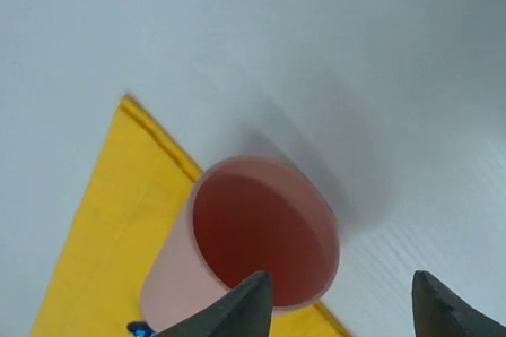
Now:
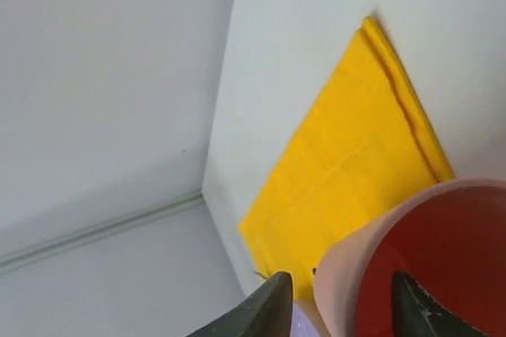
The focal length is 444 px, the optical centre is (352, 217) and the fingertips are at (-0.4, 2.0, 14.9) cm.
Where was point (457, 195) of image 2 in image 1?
[212, 179]
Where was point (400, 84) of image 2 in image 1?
[159, 135]
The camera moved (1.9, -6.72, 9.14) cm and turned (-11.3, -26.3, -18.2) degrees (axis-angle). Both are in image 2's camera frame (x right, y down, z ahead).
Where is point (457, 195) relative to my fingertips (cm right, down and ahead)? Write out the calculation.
Match in image 1: (212, 179)
Lens distortion: small
With the camera's turn undone = (212, 179) rotated by (11.3, 26.3, 18.2) degrees = (450, 80)
Parallax in y = 80 - 195 = -115 px
Pixels from centre = 80 - 217 = -137 px
Depth = (focal length * move down - pixels from centre * move ahead) / parallax = (444 * (-6.72) - (-137) * 9.14) / (-115) = (-2983.68 - (-1252.18)) / (-115) = -1731.5 / (-115) = 15.1 cm
Right of the camera = (x - centre x) * depth / focal length = (457 - 352) * 15.1 / 444 = 3.6 cm
Down from the camera = (y - centre y) * depth / focal length = (195 - 217) * 15.1 / 444 = -0.7 cm
Offset = (right, down, depth) - fingertips = (3.6, -0.7, 15.1) - (-0.4, 2.0, 14.9) = (4.0, -2.7, 0.2) cm
Between the fingers? no
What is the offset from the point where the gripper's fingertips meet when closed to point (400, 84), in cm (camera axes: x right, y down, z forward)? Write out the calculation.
Match in image 1: (159, 135)
Lens distortion: small
With the camera's turn undone = (159, 135) rotated by (11.3, 26.3, 18.2) degrees = (414, 24)
Parallax in y = 24 - 84 = -60 px
Pixels from centre = 24 - 217 = -193 px
Depth = (focal length * move down - pixels from centre * move ahead) / parallax = (444 * (-6.72) - (-193) * 9.14) / (-60) = (-2983.68 - (-1764.02)) / (-60) = -1219.66 / (-60) = 20.3 cm
Right of the camera = (x - centre x) * depth / focal length = (400 - 352) * 20.3 / 444 = 2.2 cm
Down from the camera = (y - centre y) * depth / focal length = (84 - 217) * 20.3 / 444 = -6.1 cm
Offset = (right, down, depth) - fingertips = (2.2, -6.1, 20.3) - (-0.4, 2.0, 14.9) = (2.6, -8.1, 5.4) cm
Between the fingers? no
